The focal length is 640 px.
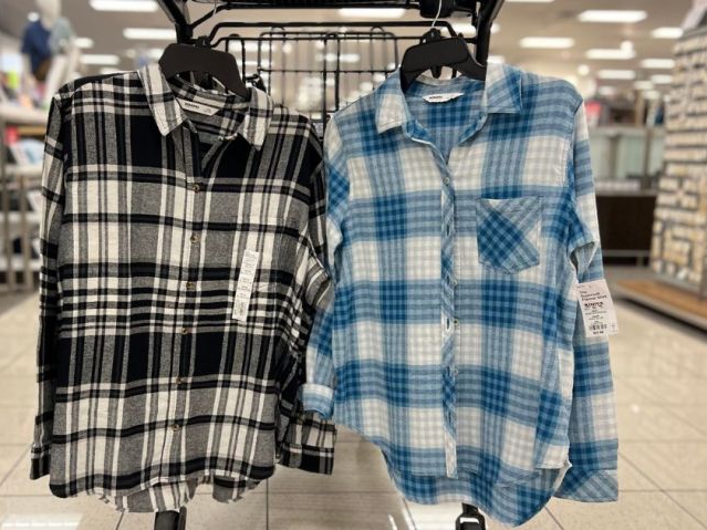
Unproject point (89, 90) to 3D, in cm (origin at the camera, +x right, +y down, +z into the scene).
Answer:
(-53, -35, 124)

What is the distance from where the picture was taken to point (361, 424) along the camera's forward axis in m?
1.43

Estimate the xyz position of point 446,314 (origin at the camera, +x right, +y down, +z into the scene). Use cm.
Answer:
(20, 11, 139)

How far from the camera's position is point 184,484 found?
1.40m

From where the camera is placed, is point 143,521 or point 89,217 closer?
point 89,217

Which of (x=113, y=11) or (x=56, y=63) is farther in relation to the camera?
(x=113, y=11)

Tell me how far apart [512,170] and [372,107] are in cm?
33

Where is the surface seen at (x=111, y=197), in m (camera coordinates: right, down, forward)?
(-0.49, -0.14, 1.25)

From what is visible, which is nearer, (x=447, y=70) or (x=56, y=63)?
(x=447, y=70)

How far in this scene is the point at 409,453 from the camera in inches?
55.2

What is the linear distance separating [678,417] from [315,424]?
2.16 meters

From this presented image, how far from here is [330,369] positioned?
1.43 metres

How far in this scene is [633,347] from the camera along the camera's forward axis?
412 centimetres

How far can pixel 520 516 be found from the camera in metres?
1.39

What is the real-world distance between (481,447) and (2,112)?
4.58 meters

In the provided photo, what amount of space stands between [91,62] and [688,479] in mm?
16081

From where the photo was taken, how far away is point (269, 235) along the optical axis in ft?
4.44

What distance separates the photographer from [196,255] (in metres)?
1.32

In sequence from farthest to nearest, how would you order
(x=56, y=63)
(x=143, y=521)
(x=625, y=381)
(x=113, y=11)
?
(x=113, y=11)
(x=56, y=63)
(x=625, y=381)
(x=143, y=521)

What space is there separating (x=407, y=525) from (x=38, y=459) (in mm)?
1125

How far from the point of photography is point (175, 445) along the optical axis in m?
1.36

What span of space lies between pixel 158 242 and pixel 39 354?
13.7 inches

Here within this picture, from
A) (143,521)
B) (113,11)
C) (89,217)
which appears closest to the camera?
(89,217)
